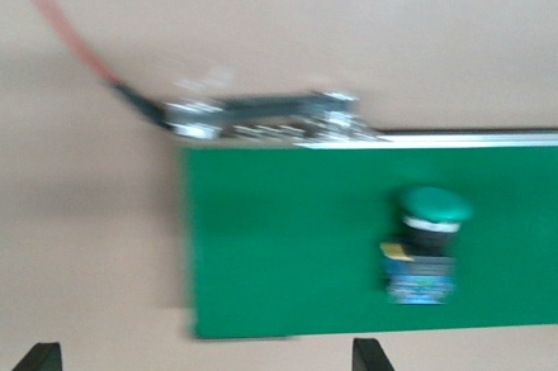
**Question:** Does the green-capped button fit in 0.4 inches of space side to side? (yes/no)
**Answer:** no

**Question:** wondering how long the green-capped button is
**Answer:** 1.9 inches

**Question:** What depth does the camera see the green-capped button at?
**Answer:** 13.1 inches

